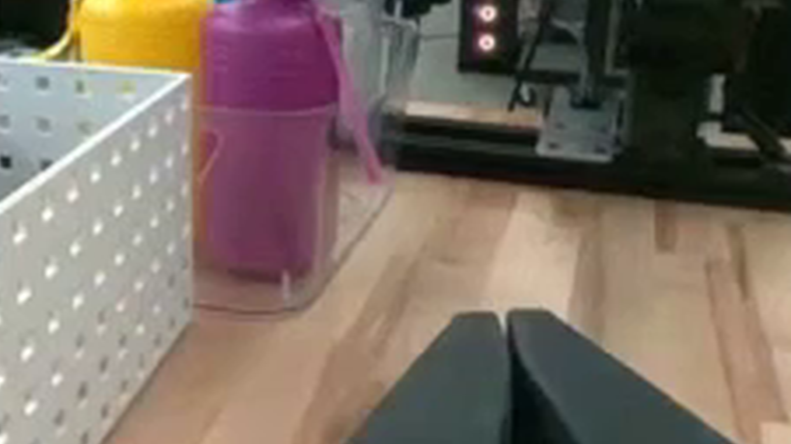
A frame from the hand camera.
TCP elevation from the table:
20.3 centimeters
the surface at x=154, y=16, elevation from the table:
12.7 centimeters
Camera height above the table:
25.5 centimeters
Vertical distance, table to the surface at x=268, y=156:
8.2 centimeters
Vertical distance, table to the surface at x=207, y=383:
0.0 centimeters
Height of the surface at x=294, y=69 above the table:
11.2 centimeters
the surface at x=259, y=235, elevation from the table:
4.0 centimeters
